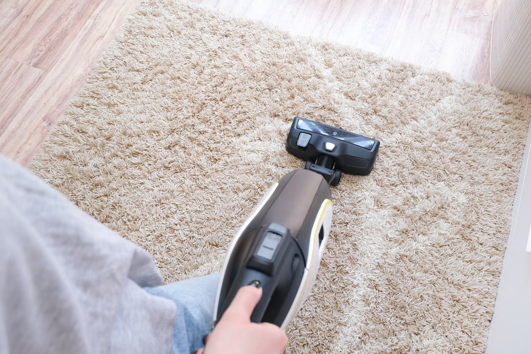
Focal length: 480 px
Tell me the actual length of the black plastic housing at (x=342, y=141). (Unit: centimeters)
24.4
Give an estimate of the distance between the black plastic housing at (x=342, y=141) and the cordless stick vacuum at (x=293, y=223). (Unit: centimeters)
38.9
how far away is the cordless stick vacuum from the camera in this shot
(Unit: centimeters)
101.2
